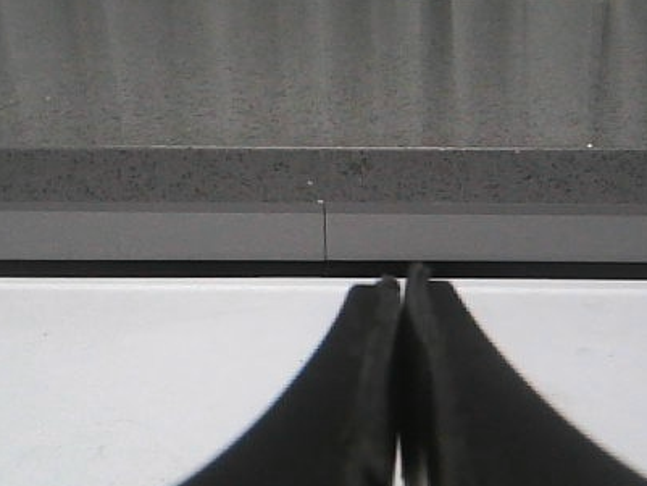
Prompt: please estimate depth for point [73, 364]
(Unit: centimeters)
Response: 48.1 cm

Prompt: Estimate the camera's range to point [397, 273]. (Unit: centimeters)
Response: 56.5 cm

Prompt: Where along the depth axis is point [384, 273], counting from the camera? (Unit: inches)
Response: 22.4 in

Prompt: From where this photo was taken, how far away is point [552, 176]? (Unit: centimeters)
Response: 50.2 cm

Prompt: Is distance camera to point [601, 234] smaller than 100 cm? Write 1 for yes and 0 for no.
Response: 1

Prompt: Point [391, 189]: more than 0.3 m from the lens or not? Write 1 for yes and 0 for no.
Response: 1

